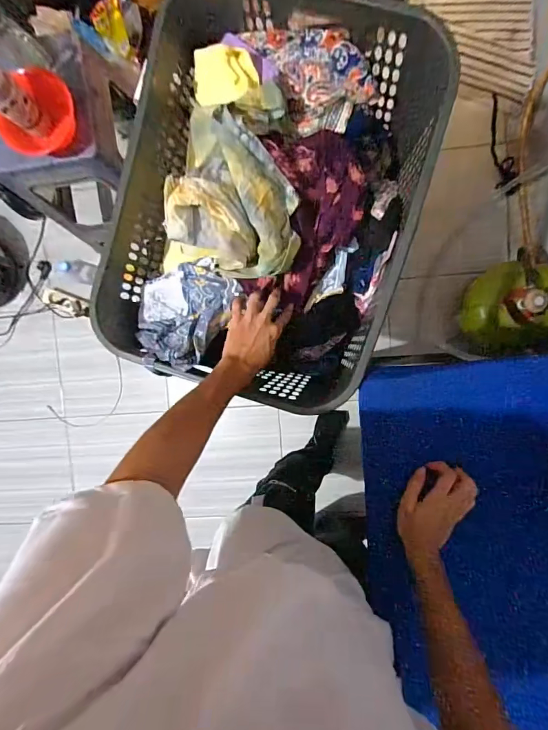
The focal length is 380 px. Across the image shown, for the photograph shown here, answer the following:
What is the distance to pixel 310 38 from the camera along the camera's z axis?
0.583 meters

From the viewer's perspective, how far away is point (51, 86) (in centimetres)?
82.5

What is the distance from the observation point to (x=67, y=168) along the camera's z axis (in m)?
0.948

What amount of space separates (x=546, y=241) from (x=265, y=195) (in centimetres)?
111.6

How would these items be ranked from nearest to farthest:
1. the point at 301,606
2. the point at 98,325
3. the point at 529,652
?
1. the point at 301,606
2. the point at 98,325
3. the point at 529,652

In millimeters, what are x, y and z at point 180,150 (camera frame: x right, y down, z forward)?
(-158, -367, 700)

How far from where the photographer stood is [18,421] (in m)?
1.526

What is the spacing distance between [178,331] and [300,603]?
1.491 feet

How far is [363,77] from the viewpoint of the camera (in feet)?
1.936

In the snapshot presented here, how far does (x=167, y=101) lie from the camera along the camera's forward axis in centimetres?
64.5

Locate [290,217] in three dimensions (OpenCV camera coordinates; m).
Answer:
(0.030, -0.232, 0.625)

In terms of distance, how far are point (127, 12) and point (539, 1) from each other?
122.4 centimetres

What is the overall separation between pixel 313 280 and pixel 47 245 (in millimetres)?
1226

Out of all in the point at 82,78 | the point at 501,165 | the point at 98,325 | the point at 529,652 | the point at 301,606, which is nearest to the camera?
the point at 301,606

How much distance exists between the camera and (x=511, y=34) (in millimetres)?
1231

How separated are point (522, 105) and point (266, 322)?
4.062ft

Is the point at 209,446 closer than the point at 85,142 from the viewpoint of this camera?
No

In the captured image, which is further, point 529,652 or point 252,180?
point 529,652

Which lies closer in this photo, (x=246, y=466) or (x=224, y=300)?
(x=224, y=300)

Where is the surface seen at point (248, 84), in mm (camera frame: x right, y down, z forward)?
(-36, -427, 619)

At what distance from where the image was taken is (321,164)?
633 millimetres

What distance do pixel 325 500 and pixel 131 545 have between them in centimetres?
89.5

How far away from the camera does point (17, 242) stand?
4.672 ft
